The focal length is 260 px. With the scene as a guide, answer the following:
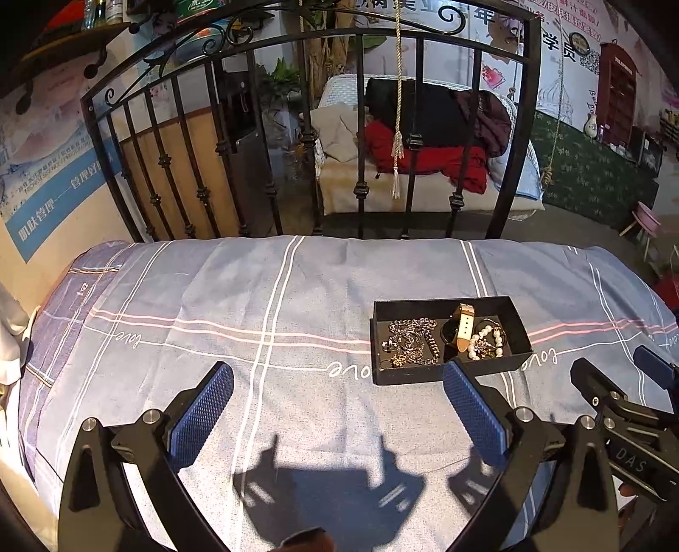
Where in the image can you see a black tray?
[410,374]

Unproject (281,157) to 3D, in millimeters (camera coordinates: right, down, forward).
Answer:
(-404, -917, 1663)

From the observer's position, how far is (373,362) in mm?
290

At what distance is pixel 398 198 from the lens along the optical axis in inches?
40.00

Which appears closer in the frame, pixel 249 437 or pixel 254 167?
pixel 249 437

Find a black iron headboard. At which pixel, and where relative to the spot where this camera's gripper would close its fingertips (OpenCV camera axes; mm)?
(361, 128), offset (46, -359, 331)

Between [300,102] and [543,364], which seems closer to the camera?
[543,364]

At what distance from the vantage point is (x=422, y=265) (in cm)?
40.3

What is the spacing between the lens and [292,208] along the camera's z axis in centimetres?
151.0

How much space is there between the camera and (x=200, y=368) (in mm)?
288

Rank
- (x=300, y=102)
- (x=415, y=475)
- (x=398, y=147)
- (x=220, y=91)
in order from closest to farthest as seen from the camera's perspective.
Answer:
(x=415, y=475) → (x=398, y=147) → (x=220, y=91) → (x=300, y=102)

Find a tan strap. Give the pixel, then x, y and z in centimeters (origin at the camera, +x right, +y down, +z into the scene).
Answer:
[464, 327], at (14.1, 4.6, 26.8)

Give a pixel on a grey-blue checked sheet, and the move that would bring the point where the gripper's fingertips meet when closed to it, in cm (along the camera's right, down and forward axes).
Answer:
(255, 306), offset (-11.9, -0.7, 22.7)

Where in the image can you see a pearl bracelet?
(488, 344)

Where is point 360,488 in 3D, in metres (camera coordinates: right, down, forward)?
(0.021, 0.197, 0.198)

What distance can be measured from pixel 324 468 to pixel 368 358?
142mm

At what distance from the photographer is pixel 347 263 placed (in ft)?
1.324

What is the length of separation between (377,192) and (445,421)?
3.097 ft

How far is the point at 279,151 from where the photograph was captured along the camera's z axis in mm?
1647

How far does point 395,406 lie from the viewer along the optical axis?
0.264 m

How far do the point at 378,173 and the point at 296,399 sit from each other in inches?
37.70

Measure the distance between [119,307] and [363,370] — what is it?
453mm
